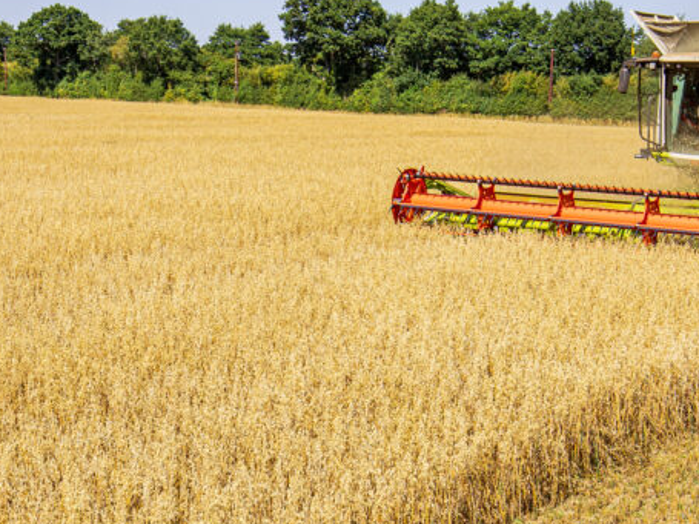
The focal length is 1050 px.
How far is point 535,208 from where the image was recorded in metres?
10.9

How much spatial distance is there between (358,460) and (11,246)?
6928mm

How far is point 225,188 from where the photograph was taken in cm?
1559

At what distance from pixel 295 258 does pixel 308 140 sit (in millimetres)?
19050

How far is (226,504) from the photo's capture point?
3970 mm

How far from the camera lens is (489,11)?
65.7 metres

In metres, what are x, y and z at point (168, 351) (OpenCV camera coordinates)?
(-1.10, 0.55, 6.46)

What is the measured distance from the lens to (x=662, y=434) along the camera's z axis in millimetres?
5716

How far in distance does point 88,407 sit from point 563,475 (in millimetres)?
2409

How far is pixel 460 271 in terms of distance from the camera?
8927 mm

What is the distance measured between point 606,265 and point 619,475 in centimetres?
403

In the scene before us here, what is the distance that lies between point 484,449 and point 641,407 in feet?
4.46

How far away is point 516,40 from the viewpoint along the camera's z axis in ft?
210

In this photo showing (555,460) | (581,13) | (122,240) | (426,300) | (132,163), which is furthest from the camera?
(581,13)

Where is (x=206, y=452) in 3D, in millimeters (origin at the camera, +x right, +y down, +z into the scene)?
(-627, 838, 4619)

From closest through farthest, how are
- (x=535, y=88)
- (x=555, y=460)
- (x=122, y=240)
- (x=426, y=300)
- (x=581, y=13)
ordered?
(x=555, y=460) < (x=426, y=300) < (x=122, y=240) < (x=535, y=88) < (x=581, y=13)

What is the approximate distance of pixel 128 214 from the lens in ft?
41.7

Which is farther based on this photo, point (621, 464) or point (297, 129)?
point (297, 129)

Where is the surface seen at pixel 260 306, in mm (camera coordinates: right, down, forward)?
(-642, 328, 7694)

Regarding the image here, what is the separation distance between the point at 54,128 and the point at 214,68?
3360cm

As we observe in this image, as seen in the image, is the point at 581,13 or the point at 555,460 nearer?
the point at 555,460

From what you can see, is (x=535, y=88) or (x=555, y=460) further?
(x=535, y=88)

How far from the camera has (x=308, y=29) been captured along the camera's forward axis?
72.0 metres
